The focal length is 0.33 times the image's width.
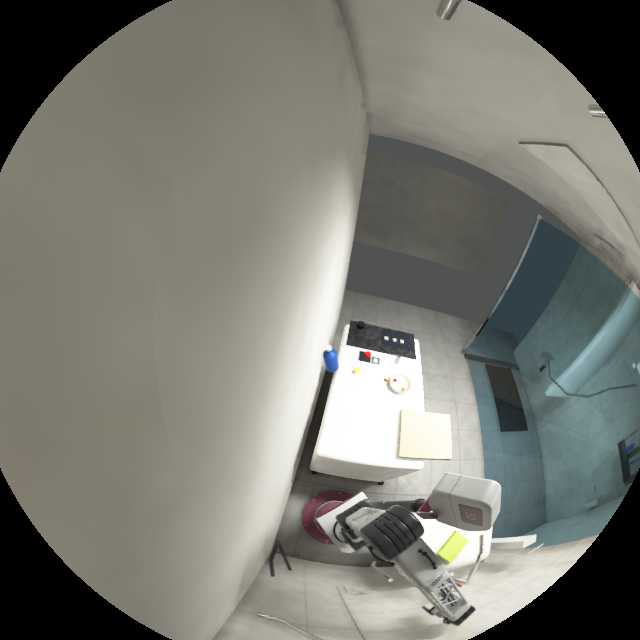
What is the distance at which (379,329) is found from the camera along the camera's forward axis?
187.3 centimetres

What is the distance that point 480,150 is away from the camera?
34.96 inches

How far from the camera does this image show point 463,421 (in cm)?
203.1

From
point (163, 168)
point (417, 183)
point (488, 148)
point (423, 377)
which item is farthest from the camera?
point (417, 183)

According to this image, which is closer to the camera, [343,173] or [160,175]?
[160,175]

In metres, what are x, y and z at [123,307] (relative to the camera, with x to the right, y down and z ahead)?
(-0.096, -0.006, 0.072)

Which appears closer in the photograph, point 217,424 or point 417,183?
point 217,424

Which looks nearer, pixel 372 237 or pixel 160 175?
pixel 160 175

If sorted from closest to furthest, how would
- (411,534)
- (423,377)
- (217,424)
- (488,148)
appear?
1. (217,424)
2. (411,534)
3. (488,148)
4. (423,377)

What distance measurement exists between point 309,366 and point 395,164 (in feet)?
17.585

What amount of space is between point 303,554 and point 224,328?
217.4cm

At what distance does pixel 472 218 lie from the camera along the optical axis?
4195 mm

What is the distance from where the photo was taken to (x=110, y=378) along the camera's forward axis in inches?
2.59

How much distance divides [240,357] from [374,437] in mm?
1255

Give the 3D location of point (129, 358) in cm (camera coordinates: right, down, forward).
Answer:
(-10.0, 2.0, 7.9)

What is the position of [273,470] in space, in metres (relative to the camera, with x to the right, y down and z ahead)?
(-0.144, 0.466, 0.533)

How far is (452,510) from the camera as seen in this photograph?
30.7 cm

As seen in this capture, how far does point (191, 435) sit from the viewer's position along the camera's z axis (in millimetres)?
140

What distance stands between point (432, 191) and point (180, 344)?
592.4cm

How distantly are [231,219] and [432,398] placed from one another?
2823 millimetres

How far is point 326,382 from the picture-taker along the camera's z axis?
7.921 feet

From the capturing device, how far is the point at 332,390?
4.647 feet

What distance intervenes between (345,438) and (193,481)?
3.951 ft
